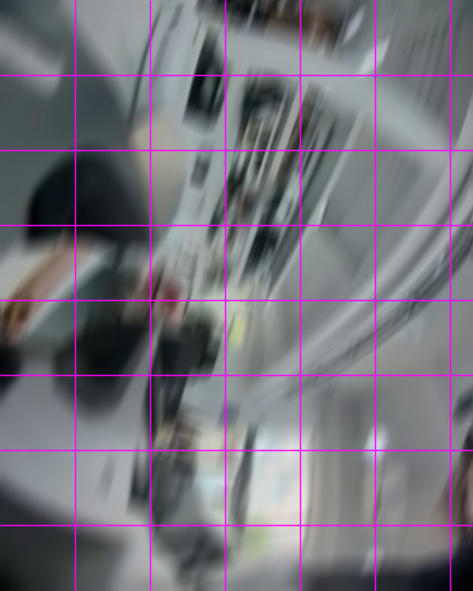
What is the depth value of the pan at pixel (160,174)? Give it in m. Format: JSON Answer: {"estimate_m": 0.38}
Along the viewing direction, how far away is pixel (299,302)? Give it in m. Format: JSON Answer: {"estimate_m": 3.34}
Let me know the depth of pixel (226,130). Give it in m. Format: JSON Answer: {"estimate_m": 0.87}
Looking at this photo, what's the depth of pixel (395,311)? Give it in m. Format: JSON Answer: {"estimate_m": 1.86}
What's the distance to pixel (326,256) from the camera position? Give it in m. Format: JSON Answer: {"estimate_m": 2.65}
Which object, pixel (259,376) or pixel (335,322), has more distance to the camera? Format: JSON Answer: {"estimate": "pixel (259,376)"}
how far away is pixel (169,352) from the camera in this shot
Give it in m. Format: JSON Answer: {"estimate_m": 1.67}
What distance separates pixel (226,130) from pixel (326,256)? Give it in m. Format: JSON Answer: {"estimate_m": 2.46}
